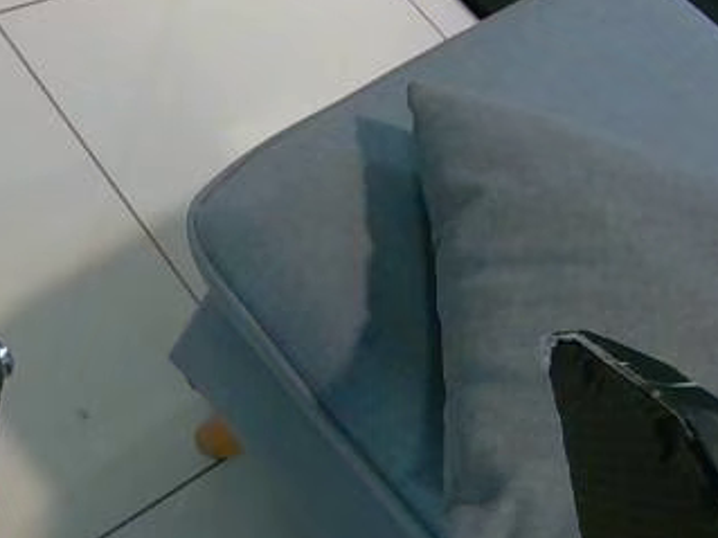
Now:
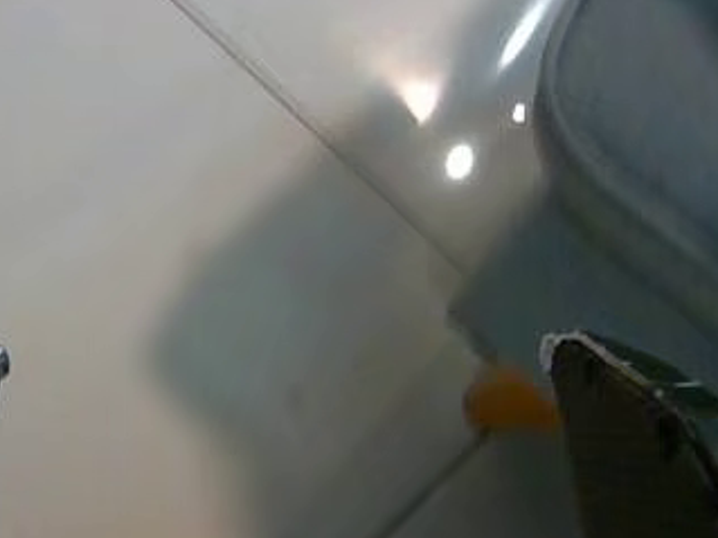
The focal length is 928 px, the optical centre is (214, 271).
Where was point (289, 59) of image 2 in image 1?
[132, 163]
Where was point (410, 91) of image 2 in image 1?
hidden
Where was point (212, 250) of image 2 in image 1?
[43, 295]
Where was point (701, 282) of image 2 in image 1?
[261, 342]
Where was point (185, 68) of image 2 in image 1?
[52, 156]
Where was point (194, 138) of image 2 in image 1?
[47, 210]
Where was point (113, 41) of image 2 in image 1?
[1, 126]
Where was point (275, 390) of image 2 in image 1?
[68, 404]
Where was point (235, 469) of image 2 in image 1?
[25, 455]
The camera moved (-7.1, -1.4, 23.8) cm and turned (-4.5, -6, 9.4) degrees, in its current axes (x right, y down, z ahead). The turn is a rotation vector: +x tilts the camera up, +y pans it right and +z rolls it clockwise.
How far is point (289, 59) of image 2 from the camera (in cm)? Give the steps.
Match in image 1: (132, 163)
Lens distortion: small
Corrected for the turn = (132, 163) rotated by (4.5, 6, -9.4) degrees = (206, 96)
Parallax in x = 206 - 289 = -83 px
Pixels from centre = 206 - 214 = -8 px
Depth = (focal length × move right - pixels from centre × move ahead) / parallax = (928 × (-7.1) - (-8) × 23.8) / (-83) = (-6588.8 - (-190.4)) / (-83) = -6398.4 / (-83) = 77.1 cm
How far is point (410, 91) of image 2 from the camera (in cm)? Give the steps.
Match in image 1: hidden, so can't triangulate
Depth ≈ 76.9 cm
